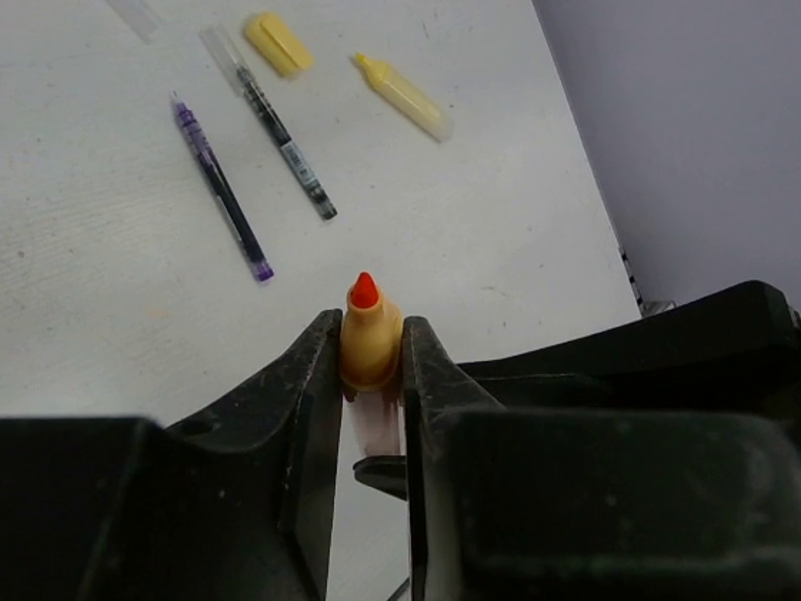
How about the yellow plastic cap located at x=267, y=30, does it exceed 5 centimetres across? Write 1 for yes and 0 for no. 0
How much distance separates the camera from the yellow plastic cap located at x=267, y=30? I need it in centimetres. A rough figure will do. Approximately 36 centimetres.
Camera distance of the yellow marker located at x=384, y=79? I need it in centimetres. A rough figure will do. Approximately 43 centimetres.
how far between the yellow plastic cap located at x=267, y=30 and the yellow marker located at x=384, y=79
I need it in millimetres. Around 101 millimetres.
